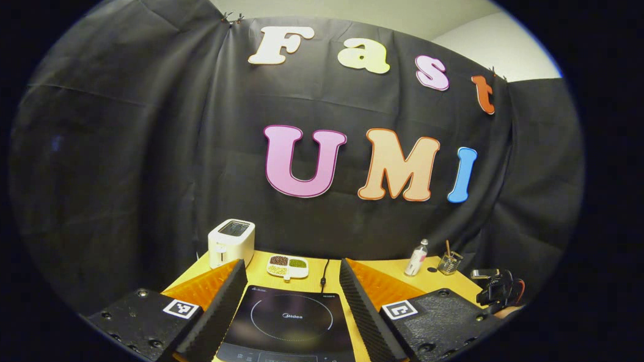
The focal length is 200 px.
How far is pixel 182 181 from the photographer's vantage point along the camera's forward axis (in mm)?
627

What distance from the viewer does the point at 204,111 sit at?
0.677 m

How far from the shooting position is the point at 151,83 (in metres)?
0.366

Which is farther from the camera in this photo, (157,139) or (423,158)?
(423,158)

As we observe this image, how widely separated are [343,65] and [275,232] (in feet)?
2.748

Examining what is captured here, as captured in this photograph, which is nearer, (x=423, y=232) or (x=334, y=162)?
(x=334, y=162)

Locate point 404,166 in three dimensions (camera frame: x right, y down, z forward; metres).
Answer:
(0.323, -0.058, 0.716)

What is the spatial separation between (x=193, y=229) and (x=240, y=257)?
31.3cm

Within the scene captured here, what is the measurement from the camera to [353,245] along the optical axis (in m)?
0.795

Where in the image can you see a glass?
(450, 263)

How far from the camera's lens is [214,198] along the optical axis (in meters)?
0.712

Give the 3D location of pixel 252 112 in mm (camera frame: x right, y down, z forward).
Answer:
(-268, -309, 687)

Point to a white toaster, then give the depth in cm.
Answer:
[231,242], 51.4 cm

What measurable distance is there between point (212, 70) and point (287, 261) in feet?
3.313

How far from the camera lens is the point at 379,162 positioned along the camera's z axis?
70.7 cm

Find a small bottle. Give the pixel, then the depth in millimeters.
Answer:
(417,257), 657 millimeters

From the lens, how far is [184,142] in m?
0.608

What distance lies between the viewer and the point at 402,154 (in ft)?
2.327

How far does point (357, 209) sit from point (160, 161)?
0.763 meters

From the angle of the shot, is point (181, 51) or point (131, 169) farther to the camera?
point (181, 51)

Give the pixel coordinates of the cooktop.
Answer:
(288, 323)
